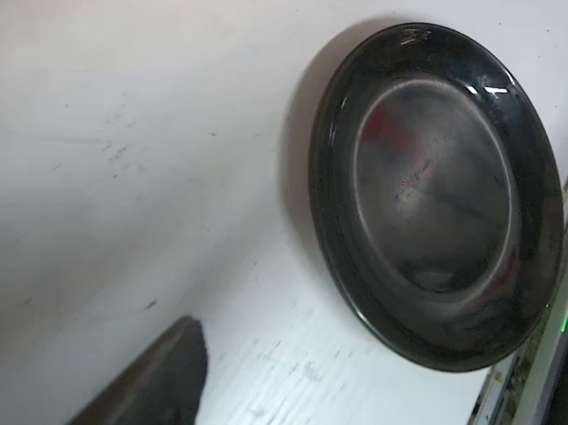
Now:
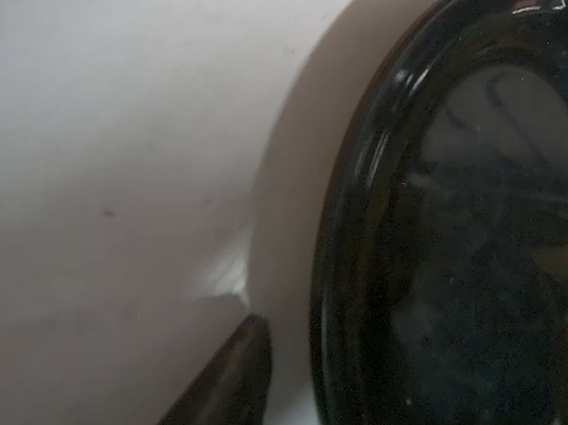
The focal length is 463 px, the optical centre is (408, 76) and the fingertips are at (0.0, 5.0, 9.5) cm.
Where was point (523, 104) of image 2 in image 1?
[421, 94]
